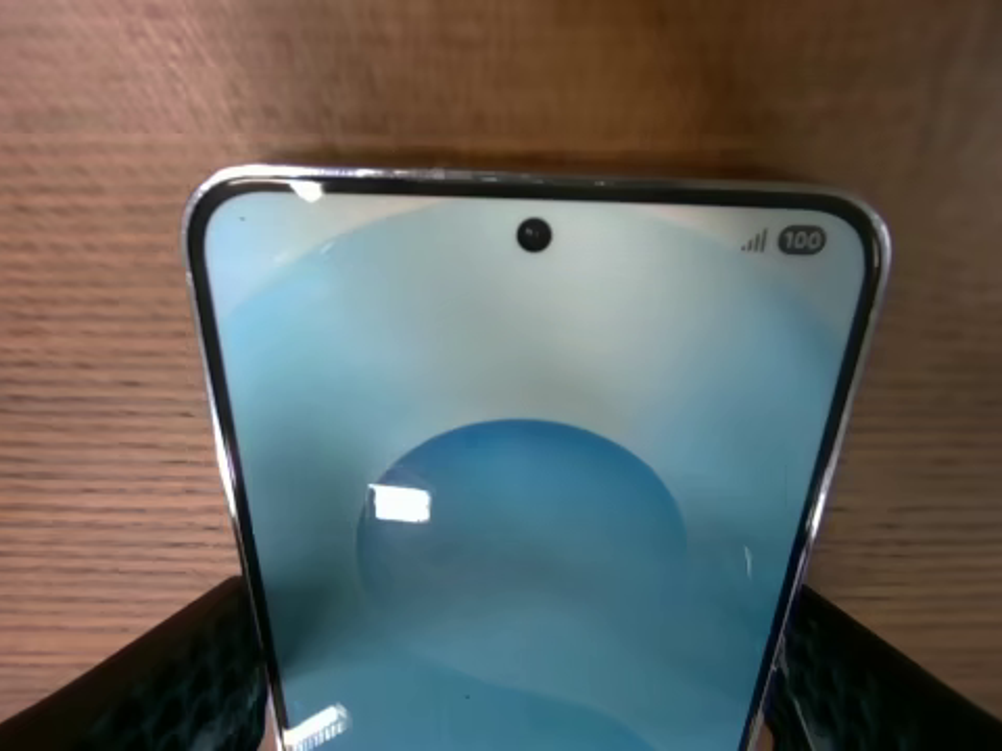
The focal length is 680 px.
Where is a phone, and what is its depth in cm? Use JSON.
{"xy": [531, 361], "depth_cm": 7.2}
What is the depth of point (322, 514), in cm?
8.0
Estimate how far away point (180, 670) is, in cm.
7.3
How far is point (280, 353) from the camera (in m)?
0.07
